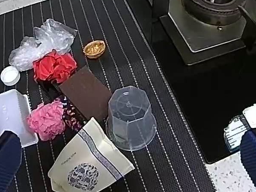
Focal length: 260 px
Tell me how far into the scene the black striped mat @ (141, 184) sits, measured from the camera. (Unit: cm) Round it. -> Approx. 30 centimetres
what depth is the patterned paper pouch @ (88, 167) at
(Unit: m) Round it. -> Approx. 0.30 metres
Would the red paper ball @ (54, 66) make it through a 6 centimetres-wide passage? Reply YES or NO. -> YES
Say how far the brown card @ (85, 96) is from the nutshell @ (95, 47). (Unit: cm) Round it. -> Approx. 10 centimetres
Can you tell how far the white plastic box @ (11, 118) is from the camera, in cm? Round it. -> Approx. 32 centimetres
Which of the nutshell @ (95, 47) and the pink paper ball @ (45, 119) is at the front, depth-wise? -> The pink paper ball
